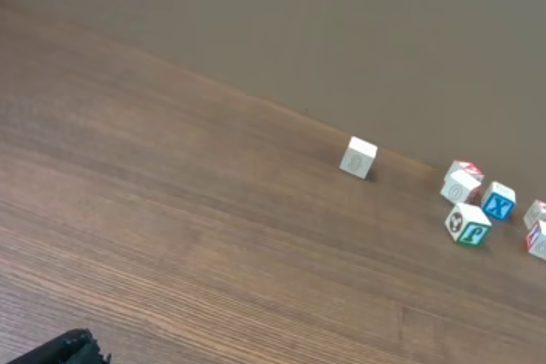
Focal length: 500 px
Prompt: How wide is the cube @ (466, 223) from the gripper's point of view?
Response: 4.3 centimetres

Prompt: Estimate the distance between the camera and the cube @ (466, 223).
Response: 49.9 centimetres

